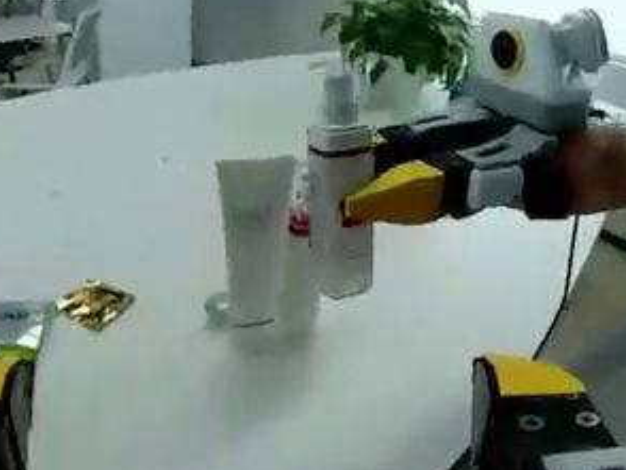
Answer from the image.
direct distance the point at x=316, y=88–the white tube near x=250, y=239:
941 millimeters
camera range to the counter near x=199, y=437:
324 millimeters
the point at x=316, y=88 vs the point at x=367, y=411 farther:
The point at x=316, y=88
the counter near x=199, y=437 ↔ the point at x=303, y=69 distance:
1278 millimeters
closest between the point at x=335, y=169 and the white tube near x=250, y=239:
The point at x=335, y=169
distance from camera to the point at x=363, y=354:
421 millimeters
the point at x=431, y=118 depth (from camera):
277 millimeters
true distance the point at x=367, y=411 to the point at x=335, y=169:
242 millimeters
